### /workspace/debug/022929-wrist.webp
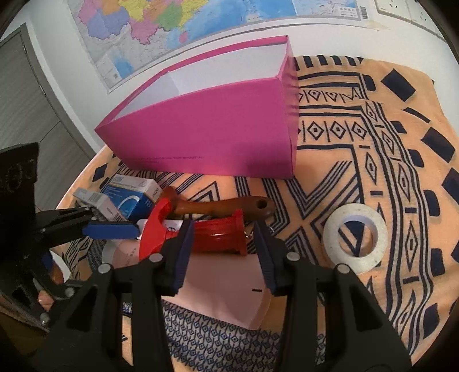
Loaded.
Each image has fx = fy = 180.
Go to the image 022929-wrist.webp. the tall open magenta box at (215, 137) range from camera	6.2in
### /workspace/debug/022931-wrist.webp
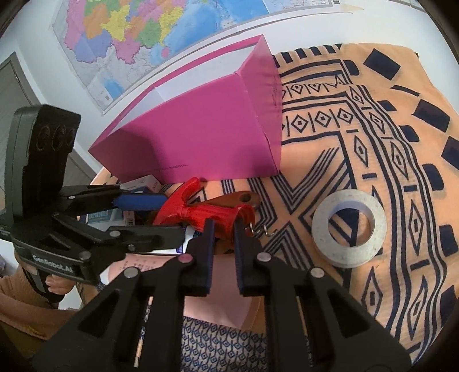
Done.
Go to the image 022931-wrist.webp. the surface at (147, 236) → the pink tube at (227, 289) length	2.5in
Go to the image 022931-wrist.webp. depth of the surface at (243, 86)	4.1in
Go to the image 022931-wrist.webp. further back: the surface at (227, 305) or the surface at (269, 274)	the surface at (227, 305)
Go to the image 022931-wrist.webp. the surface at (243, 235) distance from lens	3.9in
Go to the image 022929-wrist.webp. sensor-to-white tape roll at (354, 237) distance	4.2in
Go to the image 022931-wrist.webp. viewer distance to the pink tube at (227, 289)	4.2in
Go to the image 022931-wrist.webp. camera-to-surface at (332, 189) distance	5.0in
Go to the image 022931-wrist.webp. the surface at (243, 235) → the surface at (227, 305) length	2.1in
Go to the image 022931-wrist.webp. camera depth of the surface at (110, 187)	6.6in
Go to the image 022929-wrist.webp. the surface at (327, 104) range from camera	8.8in
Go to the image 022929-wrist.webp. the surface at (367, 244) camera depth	3.8in
